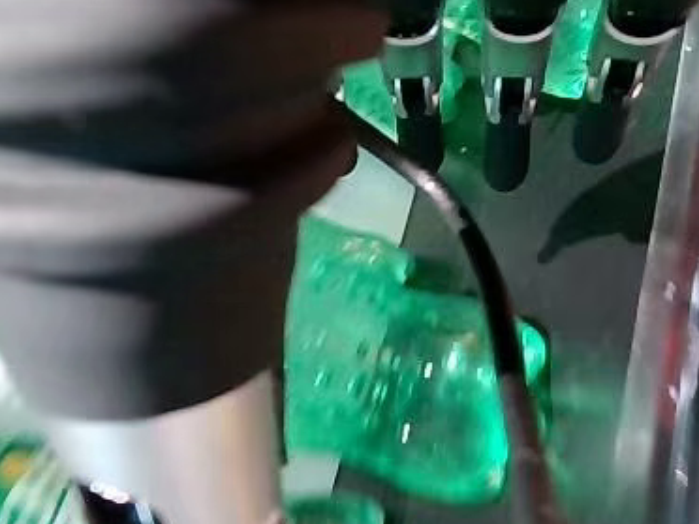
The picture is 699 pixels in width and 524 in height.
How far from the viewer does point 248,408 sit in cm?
7.7

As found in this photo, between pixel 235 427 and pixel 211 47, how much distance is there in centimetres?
4.7

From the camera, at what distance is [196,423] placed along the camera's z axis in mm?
73

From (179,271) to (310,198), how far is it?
15 mm

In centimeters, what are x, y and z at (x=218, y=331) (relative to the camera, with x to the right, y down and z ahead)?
(-1.4, 0.8, 6.7)

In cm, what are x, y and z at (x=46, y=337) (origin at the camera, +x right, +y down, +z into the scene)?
(-3.1, 0.8, 6.5)

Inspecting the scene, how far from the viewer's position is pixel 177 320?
0.064m

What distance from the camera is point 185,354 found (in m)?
0.067

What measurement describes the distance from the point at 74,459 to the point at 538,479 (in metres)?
0.075

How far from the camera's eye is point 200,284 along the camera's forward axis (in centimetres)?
6.2

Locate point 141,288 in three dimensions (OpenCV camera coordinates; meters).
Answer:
(-0.020, 0.003, 0.060)

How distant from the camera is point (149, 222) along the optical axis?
0.056 m

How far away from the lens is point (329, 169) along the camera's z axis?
0.064 metres

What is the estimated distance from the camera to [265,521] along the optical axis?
8.7 cm

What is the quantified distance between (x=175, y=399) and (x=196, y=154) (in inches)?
1.21

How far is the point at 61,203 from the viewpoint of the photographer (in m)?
0.055
